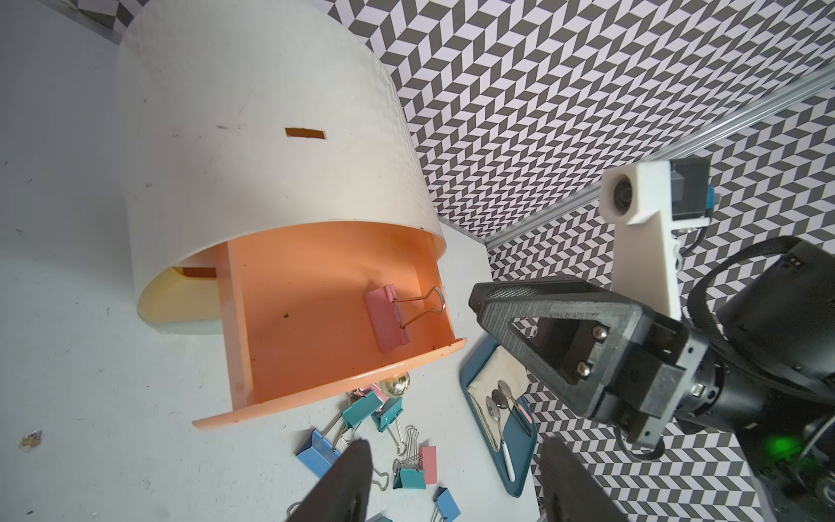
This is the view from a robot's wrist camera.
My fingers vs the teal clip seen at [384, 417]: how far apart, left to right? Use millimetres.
85 millimetres left
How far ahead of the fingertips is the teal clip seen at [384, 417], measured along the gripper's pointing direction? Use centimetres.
24.0 centimetres
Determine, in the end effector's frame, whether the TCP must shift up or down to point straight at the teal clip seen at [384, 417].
down
